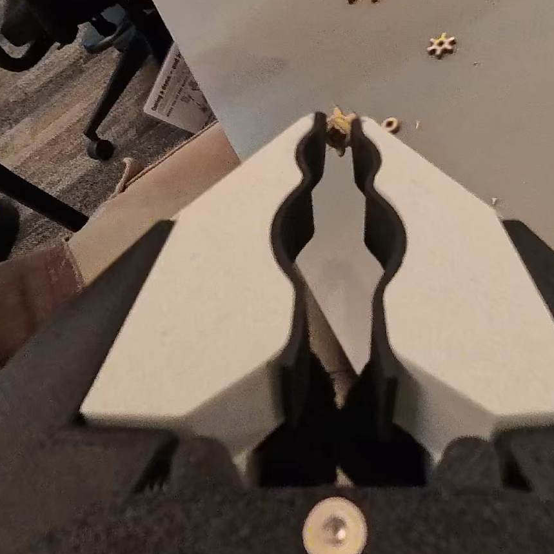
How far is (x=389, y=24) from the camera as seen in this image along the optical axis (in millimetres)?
283

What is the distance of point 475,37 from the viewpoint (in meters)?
0.245

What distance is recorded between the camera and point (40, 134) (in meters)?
1.844

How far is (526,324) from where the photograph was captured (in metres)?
0.074

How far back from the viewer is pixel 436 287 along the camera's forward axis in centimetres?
8.0

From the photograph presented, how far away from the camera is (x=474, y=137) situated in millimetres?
225

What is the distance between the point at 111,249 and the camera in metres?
0.363

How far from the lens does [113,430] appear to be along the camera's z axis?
0.233 feet

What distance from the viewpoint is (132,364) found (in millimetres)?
77
